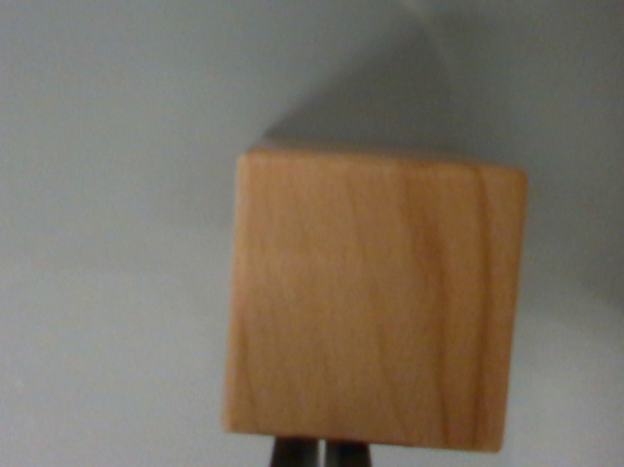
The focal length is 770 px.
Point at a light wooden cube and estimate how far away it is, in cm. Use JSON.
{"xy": [376, 264], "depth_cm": 11.9}
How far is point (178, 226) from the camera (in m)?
0.16
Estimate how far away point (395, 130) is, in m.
0.15
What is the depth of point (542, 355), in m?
0.16
